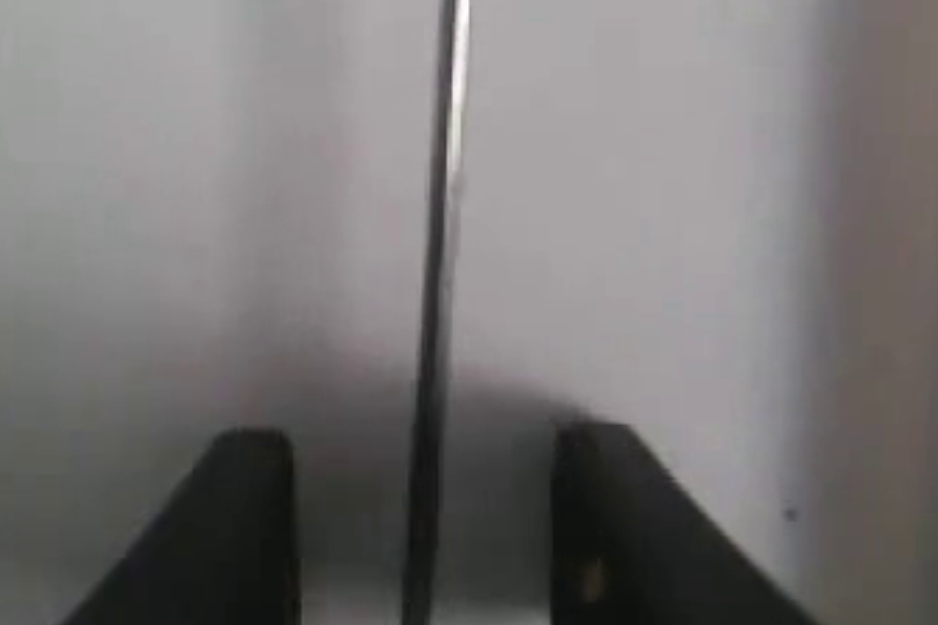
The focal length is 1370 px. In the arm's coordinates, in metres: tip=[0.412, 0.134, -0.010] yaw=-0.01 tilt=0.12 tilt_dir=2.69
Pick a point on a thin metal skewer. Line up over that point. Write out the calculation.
Thin metal skewer: pixel (420, 464)
Spot straight below the gripper: (432, 523)
Gap right in the image ≈ -0.001 m
Gap up in the image ≈ 0.005 m
Image right, in the arm's axes = (cos(yaw), sin(yaw)) = (cos(-0.01), sin(-0.01)) = (1.000, -0.010)
Image up, in the arm's axes = (-sin(yaw), cos(yaw)) = (0.010, 1.000)
Move = gap right · image right + gap up · image up = -0.001 · (1.000, -0.010) + 0.005 · (0.010, 1.000) = (-0.001, 0.005) m
Goal = tip + move = (0.412, 0.134) + (-0.001, 0.005) = (0.411, 0.139) m
Distance to move = √((-0.001)² + 0.005²) = 0.005 m
Already lined up (within 0.02 m)? 0.005 < 0.02, so yes
